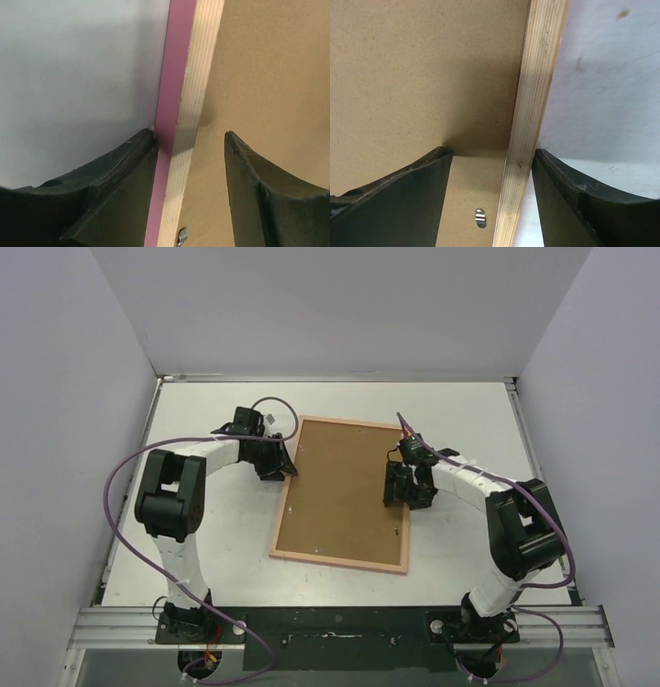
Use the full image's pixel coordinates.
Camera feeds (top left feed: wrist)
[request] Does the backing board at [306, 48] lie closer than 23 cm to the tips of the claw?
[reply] Yes.
